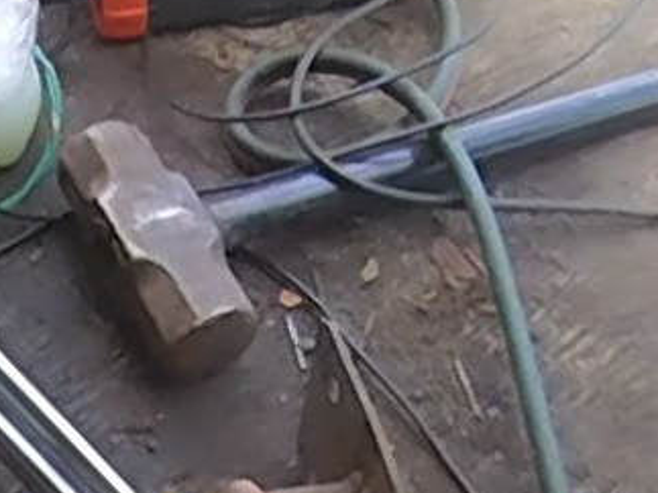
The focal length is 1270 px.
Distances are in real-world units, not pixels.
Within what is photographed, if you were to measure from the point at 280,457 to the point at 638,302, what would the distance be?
252 mm

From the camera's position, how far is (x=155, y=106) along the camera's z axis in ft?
2.83

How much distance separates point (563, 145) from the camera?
34.14 inches

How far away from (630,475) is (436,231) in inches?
7.55

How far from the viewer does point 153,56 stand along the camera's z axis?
34.93 inches

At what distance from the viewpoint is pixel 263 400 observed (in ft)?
2.38

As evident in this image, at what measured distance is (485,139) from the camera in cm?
85.1

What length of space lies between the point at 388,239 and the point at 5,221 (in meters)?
0.24

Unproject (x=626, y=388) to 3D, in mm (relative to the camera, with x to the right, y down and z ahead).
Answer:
(166, 80, 766)

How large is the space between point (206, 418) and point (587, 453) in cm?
21.0

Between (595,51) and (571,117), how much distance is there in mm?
121

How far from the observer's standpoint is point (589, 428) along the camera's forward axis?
2.449 ft

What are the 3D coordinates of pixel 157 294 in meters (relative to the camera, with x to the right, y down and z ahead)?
(-0.095, 0.027, 0.701)

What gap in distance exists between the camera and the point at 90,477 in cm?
33.2

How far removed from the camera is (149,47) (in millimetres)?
894

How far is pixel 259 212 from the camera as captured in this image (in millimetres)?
763

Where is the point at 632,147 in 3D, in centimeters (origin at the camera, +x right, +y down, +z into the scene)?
(20.0, -6.8, 89.5)

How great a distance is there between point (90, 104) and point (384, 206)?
21.0 cm
